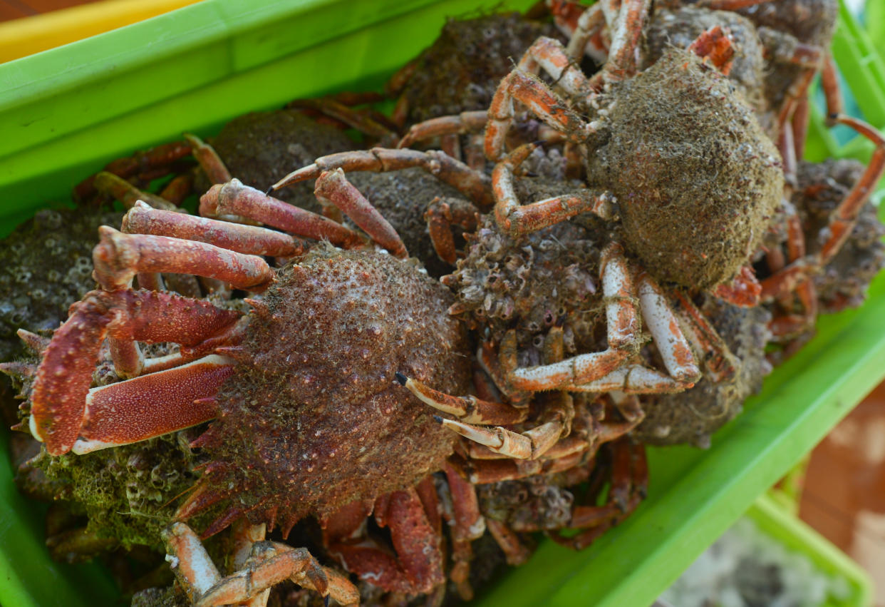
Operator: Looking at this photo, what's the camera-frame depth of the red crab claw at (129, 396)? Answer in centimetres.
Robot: 45.2cm.
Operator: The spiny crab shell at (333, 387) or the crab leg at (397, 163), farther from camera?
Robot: The crab leg.
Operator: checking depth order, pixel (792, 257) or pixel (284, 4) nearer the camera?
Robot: Pixel (284, 4).
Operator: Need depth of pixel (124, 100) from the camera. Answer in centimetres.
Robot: 54.5cm.
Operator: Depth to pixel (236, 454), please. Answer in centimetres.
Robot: 47.0cm.
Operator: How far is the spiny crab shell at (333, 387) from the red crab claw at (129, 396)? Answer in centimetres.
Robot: 9.7cm.
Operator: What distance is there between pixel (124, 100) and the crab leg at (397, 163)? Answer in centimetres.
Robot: 16.1cm.
